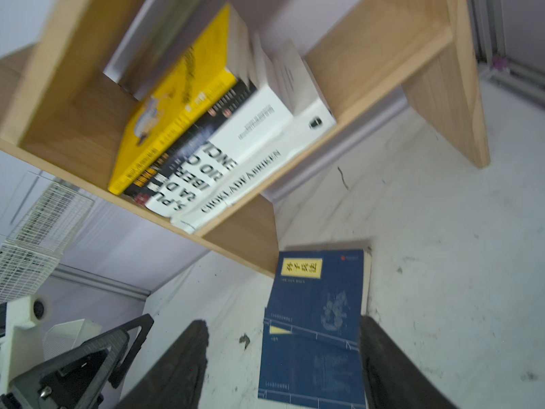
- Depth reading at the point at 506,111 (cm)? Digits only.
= 32.0
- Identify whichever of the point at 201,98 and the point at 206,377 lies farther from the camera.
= point at 206,377
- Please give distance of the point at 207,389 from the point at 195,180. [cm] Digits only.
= 43.0
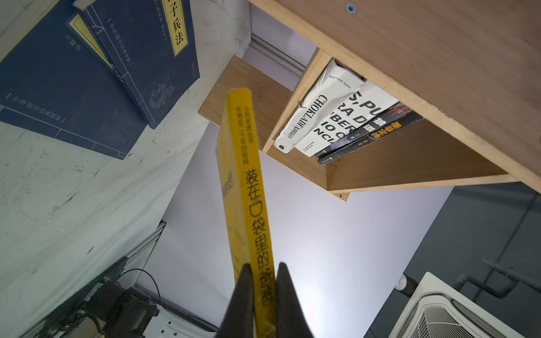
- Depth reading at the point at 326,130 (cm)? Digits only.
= 28.5
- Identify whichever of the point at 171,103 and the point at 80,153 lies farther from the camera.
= point at 171,103
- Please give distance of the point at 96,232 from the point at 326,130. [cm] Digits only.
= 44.0
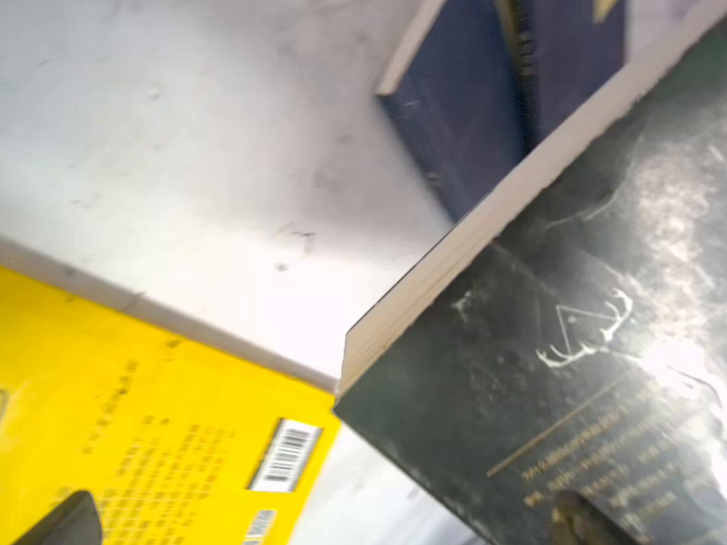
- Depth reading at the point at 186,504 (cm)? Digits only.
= 18.1
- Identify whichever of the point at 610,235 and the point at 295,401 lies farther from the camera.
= point at 295,401
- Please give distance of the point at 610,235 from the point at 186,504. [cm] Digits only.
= 17.8
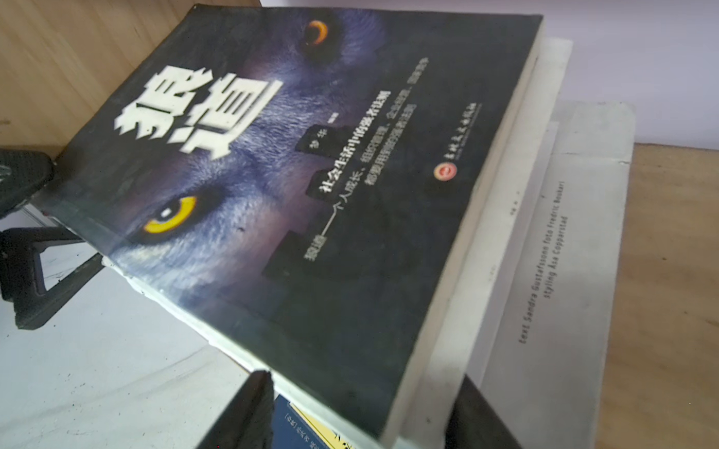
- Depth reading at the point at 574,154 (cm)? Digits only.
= 16.5
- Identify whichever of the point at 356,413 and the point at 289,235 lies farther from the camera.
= point at 289,235
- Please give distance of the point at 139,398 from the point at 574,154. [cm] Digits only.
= 51.4
